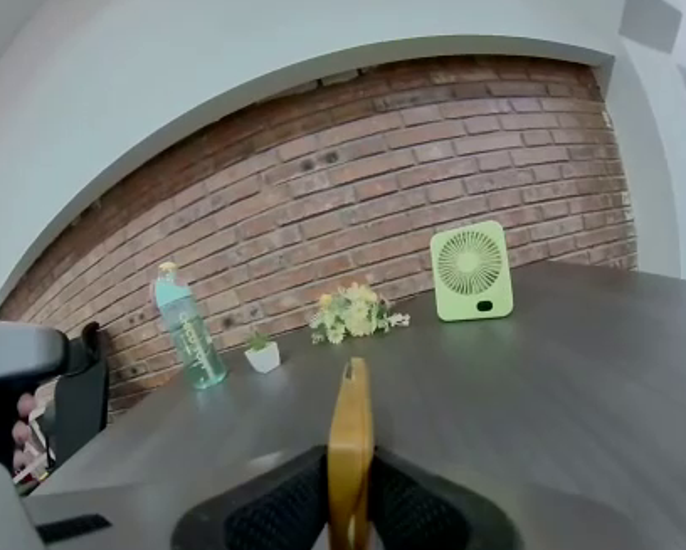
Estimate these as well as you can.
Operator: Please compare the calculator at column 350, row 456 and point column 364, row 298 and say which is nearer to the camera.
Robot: calculator at column 350, row 456
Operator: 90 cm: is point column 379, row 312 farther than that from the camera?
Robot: No.
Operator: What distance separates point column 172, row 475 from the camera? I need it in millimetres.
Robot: 202
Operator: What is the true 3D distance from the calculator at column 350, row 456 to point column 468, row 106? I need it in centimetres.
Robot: 89.7
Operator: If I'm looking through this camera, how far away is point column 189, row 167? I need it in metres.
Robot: 0.727
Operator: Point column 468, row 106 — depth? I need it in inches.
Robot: 26.1
